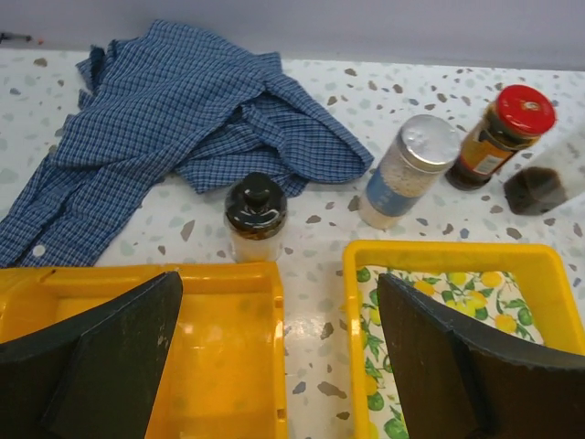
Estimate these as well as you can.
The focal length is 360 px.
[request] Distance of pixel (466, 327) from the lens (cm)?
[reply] 9
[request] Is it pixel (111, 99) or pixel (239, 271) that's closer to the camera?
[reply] pixel (239, 271)
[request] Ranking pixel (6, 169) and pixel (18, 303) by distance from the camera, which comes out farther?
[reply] pixel (6, 169)
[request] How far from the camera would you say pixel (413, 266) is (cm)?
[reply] 41
